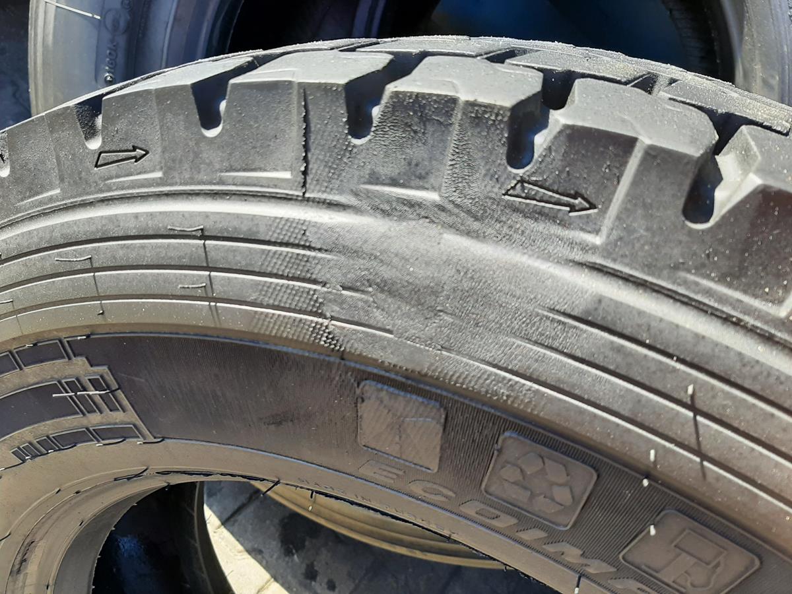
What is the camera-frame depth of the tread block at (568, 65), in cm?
23.6
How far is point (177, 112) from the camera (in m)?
0.232
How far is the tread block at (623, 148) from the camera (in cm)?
19.4
